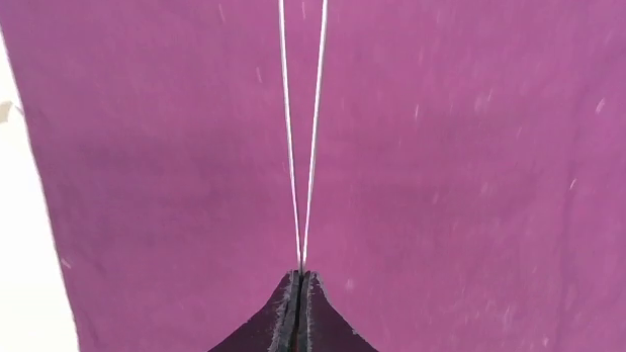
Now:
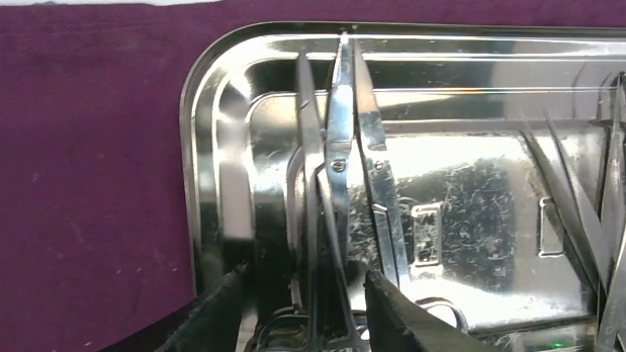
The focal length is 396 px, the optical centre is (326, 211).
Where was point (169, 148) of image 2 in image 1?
out of view
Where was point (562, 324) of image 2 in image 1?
out of view
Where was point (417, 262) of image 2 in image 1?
out of view
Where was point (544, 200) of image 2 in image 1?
out of view
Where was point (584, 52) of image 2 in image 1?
out of view
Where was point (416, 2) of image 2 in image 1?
out of view
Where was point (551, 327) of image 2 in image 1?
out of view
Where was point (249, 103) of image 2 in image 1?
out of view
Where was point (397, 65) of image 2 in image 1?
out of view
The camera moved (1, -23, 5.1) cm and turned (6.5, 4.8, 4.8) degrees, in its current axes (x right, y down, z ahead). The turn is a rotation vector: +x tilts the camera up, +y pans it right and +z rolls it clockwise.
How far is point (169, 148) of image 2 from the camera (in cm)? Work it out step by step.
Same point in image 1: out of view, so can't triangulate
Depth ≈ 14.4 cm
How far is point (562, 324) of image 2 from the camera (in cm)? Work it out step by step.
Same point in image 1: out of view, so can't triangulate
Depth ≈ 18.1 cm
